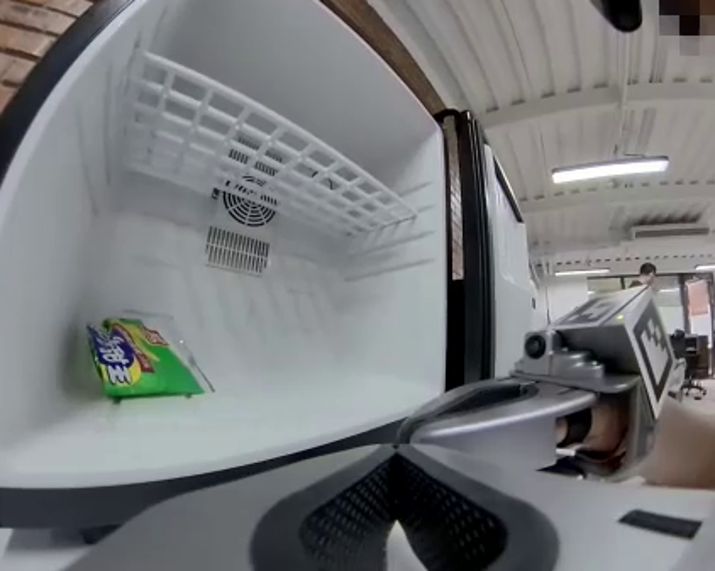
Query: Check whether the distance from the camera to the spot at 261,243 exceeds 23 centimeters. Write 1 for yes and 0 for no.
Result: 1
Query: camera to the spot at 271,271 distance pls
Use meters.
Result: Approximately 0.369 meters.
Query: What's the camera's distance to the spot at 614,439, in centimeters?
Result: The spot at 614,439 sits about 8.9 centimeters away.
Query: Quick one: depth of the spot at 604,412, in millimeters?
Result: About 98 millimeters.
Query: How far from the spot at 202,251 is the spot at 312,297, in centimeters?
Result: Best guess: 17.6 centimeters.
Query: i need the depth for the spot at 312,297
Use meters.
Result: Around 0.412 meters.
